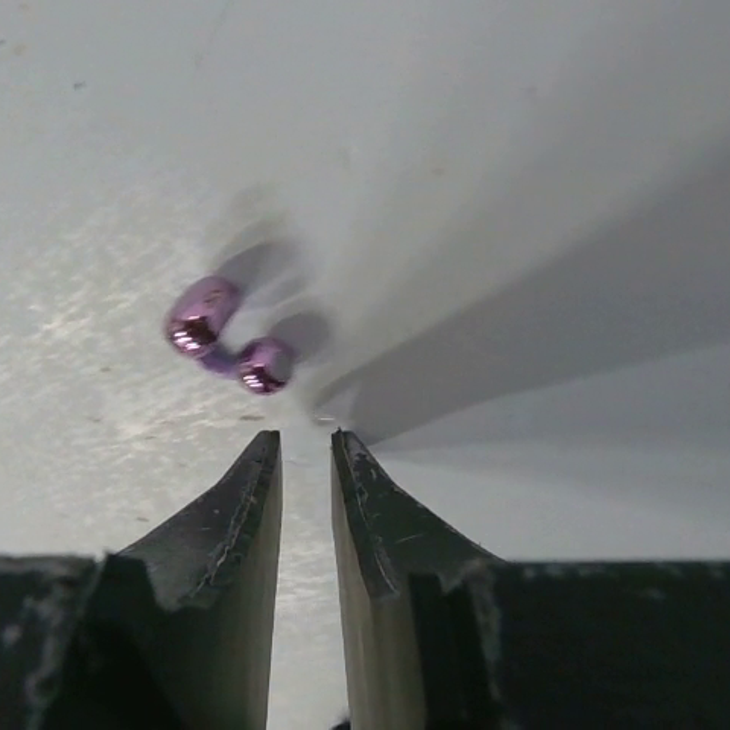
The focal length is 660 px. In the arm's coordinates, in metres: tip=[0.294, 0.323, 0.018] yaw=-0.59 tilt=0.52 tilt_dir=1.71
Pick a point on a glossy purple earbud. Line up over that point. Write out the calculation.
Glossy purple earbud: pixel (198, 315)
Spot straight below the gripper: (315, 428)
Error right in the picture ~ -0.023 m
Error up in the picture ~ 0.029 m
Picture right, in the arm's axes = (cos(yaw), sin(yaw)) = (cos(-0.59), sin(-0.59)) = (0.831, -0.556)
Picture up, in the arm's axes = (-sin(yaw), cos(yaw)) = (0.556, 0.831)
Move = error right * picture right + error up * picture up = -0.023 * (0.831, -0.556) + 0.029 * (0.556, 0.831) = (-0.003, 0.037) m
New position = tip + move = (0.294, 0.323) + (-0.003, 0.037) = (0.291, 0.360) m
Length of the move = sqrt((-0.003)**2 + 0.037**2) = 0.037 m
Already lined up (within 0.02 m)? 0.037 >= 0.02, so no
